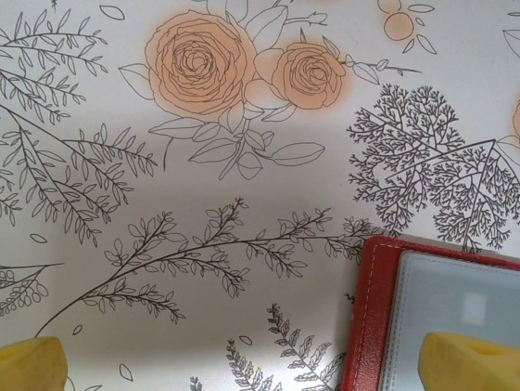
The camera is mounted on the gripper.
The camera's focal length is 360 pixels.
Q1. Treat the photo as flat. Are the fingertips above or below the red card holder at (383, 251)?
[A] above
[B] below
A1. [B] below

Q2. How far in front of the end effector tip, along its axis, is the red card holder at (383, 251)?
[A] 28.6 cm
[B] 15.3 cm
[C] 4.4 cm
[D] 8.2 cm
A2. [C] 4.4 cm

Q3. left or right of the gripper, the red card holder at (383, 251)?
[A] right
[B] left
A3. [A] right

